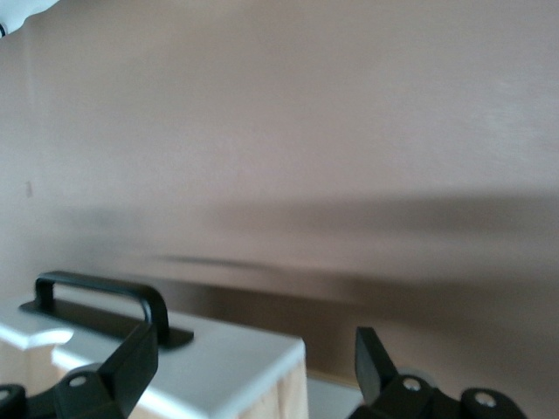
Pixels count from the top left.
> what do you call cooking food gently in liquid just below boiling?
simmering
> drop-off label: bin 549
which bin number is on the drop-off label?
bin 549
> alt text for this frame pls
Wrist camera view of a robot gripper near a light wooden box with a black handle on top.
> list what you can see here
A white-topped wooden box with a black handle, two black gripper fingers, and a plain wall with shadows on it.
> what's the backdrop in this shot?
a plain pinkish-beige wall
> camera to the handle at pixel x=106, y=284 distance pls
Use inches.
Approximately 10.9 in.
